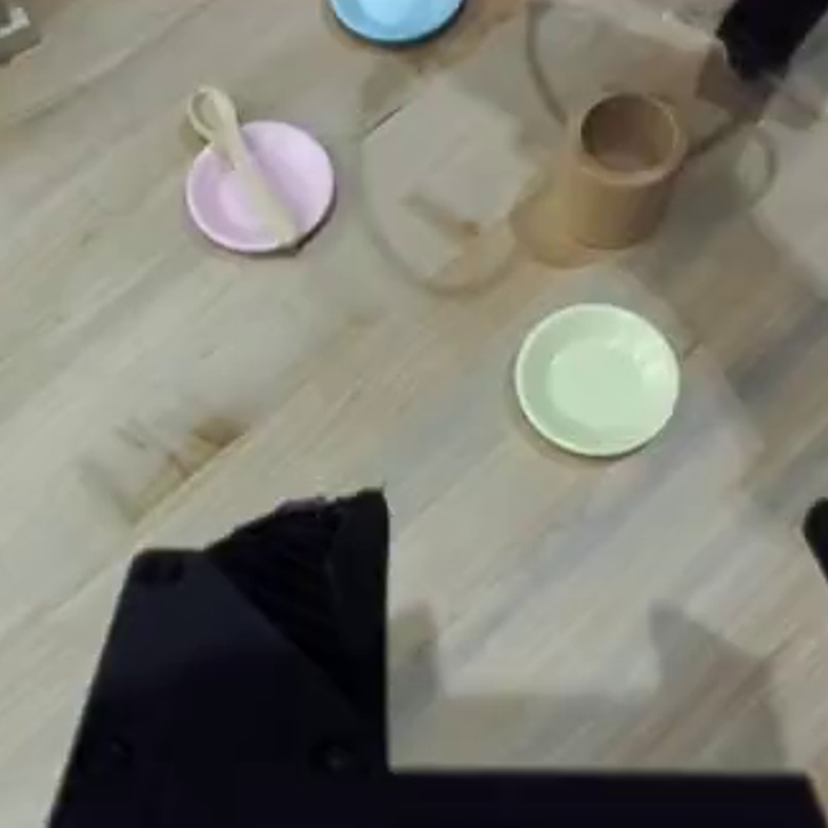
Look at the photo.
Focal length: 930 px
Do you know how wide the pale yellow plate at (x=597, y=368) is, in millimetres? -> 79 mm.
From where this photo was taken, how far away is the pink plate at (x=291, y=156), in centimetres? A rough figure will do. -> 50 cm.
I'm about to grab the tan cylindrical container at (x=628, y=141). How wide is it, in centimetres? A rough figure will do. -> 5 cm.
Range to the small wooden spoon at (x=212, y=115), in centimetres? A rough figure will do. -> 51 cm.
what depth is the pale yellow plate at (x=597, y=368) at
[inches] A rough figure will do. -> 18 in.
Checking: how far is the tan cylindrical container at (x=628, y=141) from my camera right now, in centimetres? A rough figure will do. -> 47 cm.
